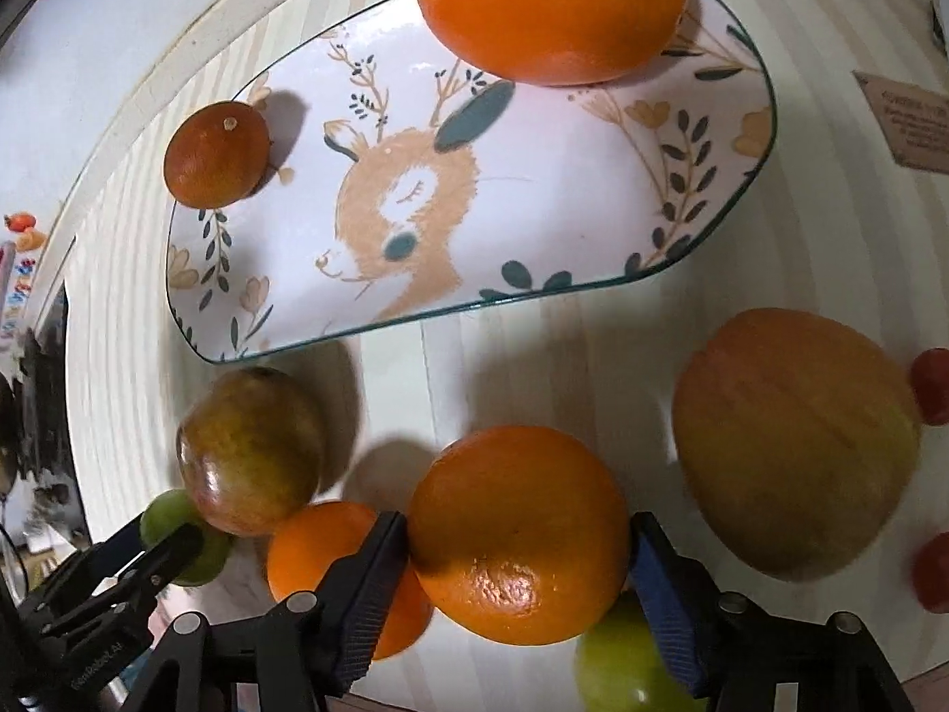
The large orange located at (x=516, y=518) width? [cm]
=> 5.6 centimeters
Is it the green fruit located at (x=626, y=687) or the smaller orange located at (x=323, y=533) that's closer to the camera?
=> The green fruit
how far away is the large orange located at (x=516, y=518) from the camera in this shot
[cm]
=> 9.6 centimeters
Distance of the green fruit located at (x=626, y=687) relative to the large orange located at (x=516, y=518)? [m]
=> 0.059 meters
